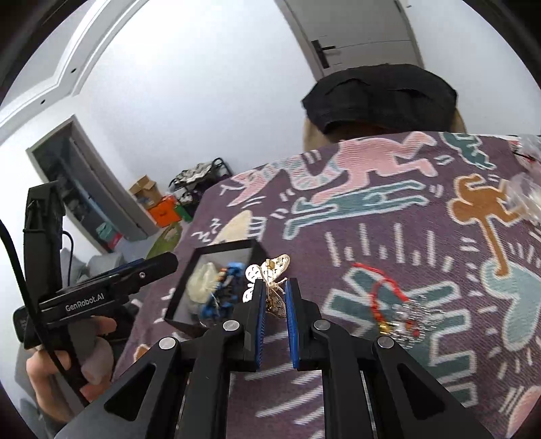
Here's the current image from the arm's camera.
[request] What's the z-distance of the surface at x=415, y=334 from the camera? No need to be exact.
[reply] That's 14 centimetres.
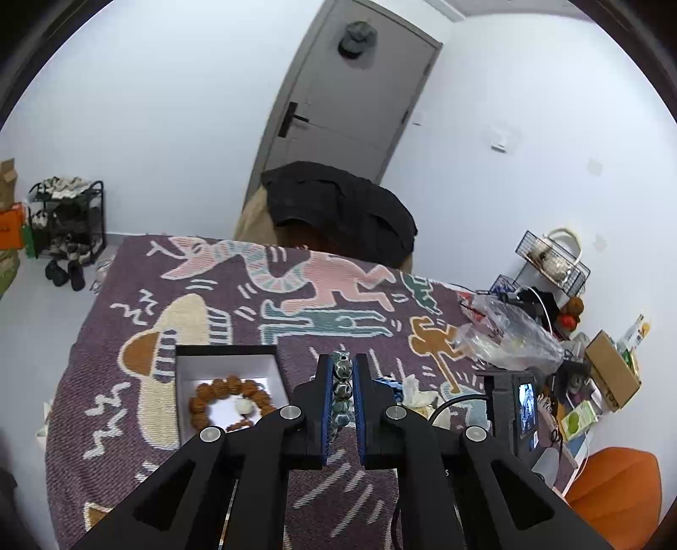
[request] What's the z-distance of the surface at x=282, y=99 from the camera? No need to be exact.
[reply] That's 118 centimetres.
